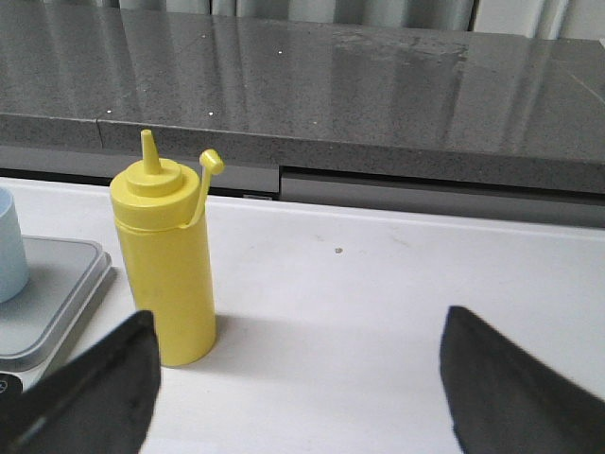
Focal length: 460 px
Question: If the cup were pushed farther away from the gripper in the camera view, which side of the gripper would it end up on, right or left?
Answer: Left

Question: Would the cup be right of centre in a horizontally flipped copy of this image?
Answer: Yes

